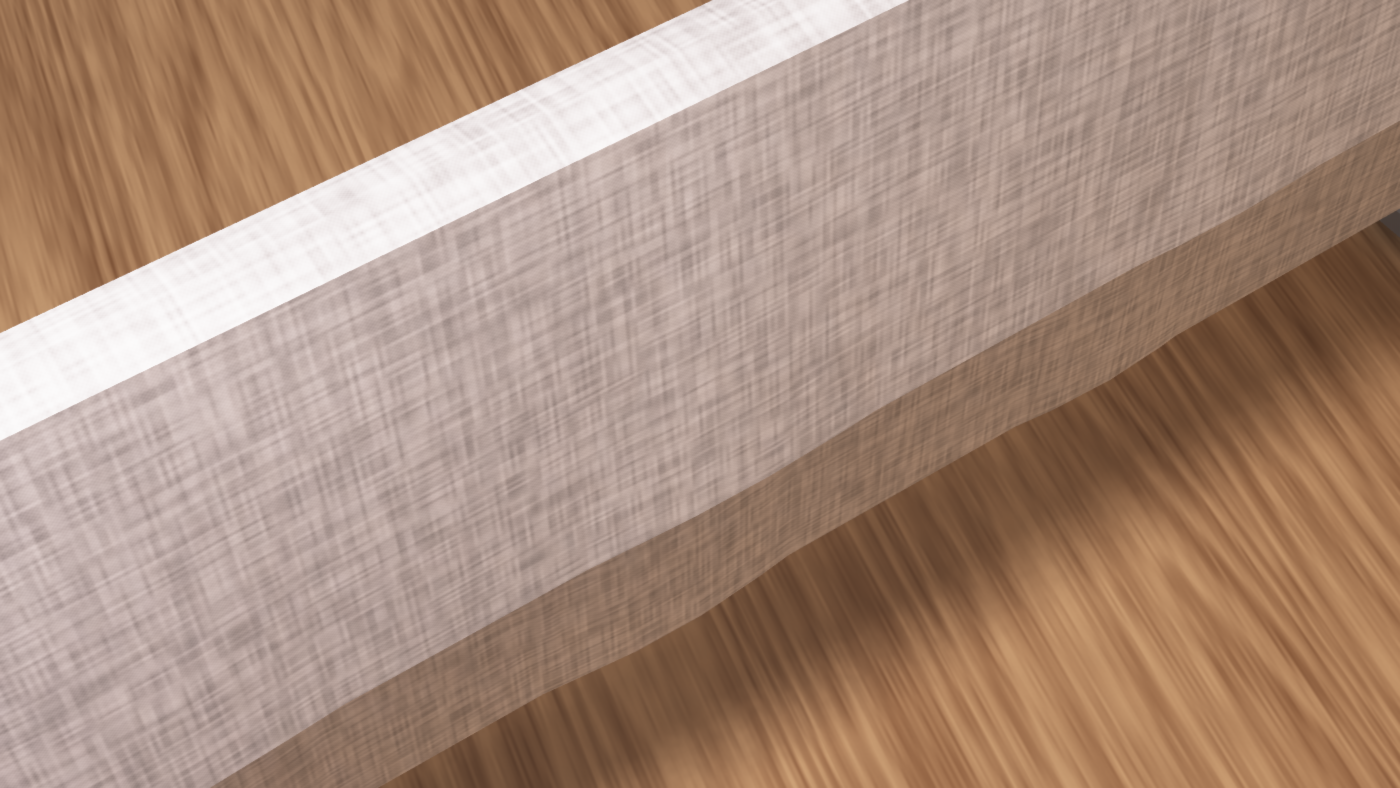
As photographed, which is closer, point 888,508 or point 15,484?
point 15,484

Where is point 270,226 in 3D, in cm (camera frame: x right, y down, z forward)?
(-6.1, -2.4, 31.9)

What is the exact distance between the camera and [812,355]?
0.396 m

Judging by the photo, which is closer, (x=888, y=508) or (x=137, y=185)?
(x=888, y=508)

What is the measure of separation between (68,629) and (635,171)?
10.8cm

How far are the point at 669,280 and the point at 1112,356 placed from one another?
0.191 m

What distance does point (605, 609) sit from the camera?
0.465m

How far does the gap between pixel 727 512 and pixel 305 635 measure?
124mm

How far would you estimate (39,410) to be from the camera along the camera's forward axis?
300 millimetres

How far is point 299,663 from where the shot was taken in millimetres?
369

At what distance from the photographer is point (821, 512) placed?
0.494 metres

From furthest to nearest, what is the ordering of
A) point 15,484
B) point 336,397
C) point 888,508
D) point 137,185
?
1. point 137,185
2. point 888,508
3. point 336,397
4. point 15,484

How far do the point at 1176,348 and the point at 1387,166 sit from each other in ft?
0.342

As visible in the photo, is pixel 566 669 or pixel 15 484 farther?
pixel 566 669

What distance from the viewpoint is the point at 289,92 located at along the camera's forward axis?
699mm

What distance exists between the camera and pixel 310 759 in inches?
17.34

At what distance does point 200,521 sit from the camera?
13.03 inches

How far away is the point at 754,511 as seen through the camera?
0.474 metres

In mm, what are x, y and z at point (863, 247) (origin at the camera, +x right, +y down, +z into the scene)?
(28, -25, 384)

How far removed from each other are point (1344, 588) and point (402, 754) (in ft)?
0.846

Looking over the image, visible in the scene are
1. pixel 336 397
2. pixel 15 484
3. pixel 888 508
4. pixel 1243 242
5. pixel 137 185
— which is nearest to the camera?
pixel 15 484

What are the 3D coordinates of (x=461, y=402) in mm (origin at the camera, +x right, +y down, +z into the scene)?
(-37, 1, 348)

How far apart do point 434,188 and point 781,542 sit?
0.190 meters
